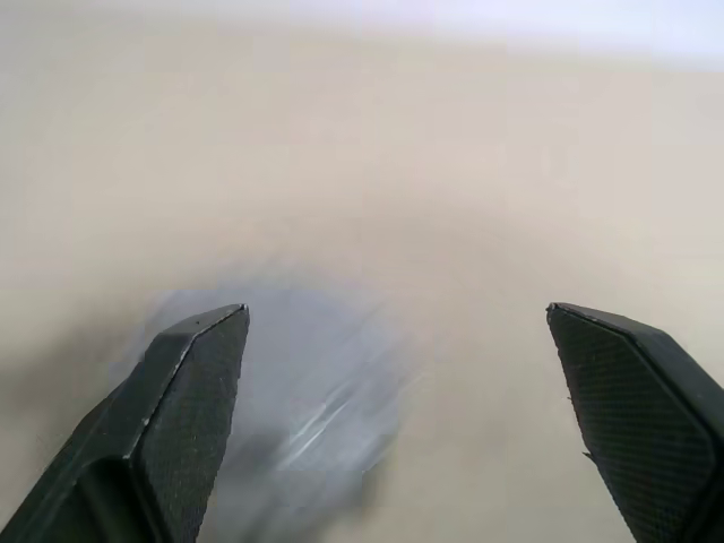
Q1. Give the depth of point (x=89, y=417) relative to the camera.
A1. About 64 mm.

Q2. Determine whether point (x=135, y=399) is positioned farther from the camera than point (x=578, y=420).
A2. no

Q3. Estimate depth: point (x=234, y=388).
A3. About 96 mm from the camera.

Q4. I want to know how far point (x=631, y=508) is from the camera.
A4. Its depth is about 73 mm.

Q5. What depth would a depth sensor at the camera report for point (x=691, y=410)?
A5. About 60 mm.

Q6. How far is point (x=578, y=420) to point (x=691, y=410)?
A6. Looks like 35 mm.

